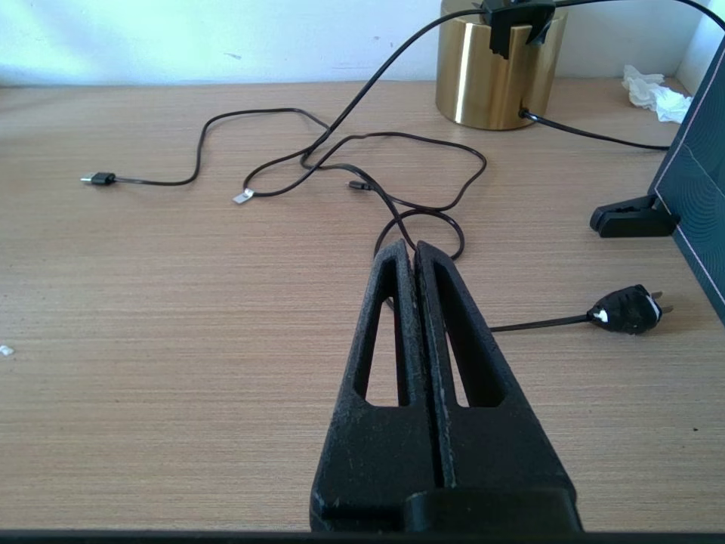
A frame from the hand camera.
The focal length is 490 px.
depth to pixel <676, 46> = 53.4 cm.
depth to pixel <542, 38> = 41.6 cm.
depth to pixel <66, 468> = 27.3 cm.
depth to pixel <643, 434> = 27.6 cm.
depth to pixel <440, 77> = 49.9 cm.
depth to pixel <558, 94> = 53.6 cm.
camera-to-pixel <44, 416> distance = 29.6 cm.
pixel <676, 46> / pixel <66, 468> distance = 68.6 cm.
